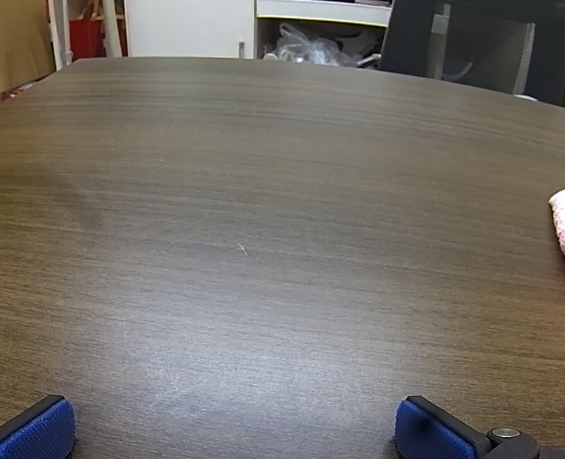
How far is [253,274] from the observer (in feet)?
0.701

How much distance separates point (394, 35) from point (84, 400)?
112.8cm

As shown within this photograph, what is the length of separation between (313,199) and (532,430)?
0.167 meters

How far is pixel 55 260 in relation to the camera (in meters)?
0.214

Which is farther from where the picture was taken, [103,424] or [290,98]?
[290,98]

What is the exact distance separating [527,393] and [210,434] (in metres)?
0.117

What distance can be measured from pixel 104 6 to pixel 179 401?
130.5cm

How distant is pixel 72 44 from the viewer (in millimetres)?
1505

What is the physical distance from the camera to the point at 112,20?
120.9 centimetres

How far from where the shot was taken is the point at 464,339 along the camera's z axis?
18.6 cm

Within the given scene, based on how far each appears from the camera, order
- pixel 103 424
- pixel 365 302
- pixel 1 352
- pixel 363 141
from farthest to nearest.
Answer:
pixel 363 141
pixel 365 302
pixel 1 352
pixel 103 424

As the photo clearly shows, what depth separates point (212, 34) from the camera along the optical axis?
142.6cm

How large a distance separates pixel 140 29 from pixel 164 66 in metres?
1.056

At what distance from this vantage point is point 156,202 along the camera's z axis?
0.263 m

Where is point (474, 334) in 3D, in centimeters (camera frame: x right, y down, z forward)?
(7.9, 4.1, 18.9)

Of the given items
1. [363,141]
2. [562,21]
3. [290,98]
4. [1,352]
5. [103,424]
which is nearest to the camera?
[103,424]

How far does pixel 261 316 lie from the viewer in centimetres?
19.1

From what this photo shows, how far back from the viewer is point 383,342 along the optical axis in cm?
18.3

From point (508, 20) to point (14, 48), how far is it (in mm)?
1378

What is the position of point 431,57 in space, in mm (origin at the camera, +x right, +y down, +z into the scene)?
(353, -409, 1088)

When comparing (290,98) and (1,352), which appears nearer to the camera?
(1,352)

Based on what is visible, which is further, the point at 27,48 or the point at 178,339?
the point at 27,48

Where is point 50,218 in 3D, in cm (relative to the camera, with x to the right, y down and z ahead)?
(-12.3, -0.8, 24.5)
